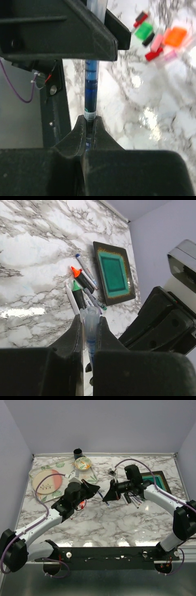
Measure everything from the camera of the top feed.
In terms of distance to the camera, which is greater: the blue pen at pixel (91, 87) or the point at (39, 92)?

the point at (39, 92)

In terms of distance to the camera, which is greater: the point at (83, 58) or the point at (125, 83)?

the point at (125, 83)

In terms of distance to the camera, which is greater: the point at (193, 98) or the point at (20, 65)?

the point at (20, 65)

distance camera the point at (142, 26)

32.6 cm

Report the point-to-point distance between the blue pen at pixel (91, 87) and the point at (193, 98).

20.9 cm

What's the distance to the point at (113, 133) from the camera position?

33.4 cm

